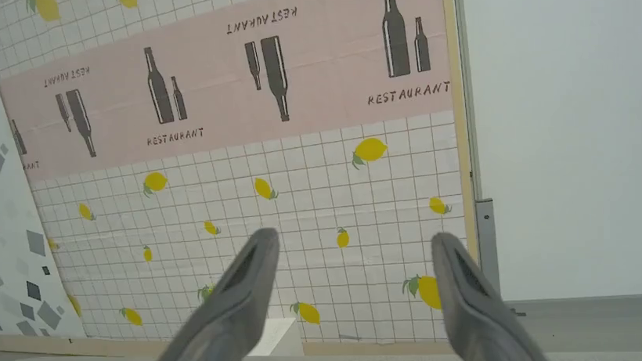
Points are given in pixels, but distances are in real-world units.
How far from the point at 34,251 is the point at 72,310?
0.20m

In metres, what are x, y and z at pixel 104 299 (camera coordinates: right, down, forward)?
(-0.607, 0.335, 1.091)

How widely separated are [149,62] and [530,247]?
95.8 cm

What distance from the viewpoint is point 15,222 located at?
3.701 feet

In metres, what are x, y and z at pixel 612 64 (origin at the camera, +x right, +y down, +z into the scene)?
(0.588, -0.234, 0.758)

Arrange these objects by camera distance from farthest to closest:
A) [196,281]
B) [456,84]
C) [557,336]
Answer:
[196,281] > [557,336] > [456,84]

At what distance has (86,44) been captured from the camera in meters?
0.93

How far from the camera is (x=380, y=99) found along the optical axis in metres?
0.75

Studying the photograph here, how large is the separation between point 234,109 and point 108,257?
56.6cm

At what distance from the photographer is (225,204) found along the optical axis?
90.5cm

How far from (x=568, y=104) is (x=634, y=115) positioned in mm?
128

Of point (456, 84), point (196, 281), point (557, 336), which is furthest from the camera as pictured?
point (196, 281)

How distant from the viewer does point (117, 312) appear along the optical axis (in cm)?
108.8

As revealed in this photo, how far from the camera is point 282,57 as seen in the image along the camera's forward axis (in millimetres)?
794

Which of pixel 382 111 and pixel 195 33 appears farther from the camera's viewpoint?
pixel 195 33

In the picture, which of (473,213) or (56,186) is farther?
(56,186)

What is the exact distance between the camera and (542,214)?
84.4 centimetres

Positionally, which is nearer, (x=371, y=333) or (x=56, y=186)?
(x=371, y=333)

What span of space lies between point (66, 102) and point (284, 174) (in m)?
0.59

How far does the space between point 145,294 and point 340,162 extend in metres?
0.66

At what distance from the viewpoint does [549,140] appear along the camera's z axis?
0.81 m

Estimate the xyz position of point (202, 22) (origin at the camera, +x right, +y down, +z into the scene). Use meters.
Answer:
(-0.244, -0.326, 0.834)

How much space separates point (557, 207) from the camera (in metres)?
0.83
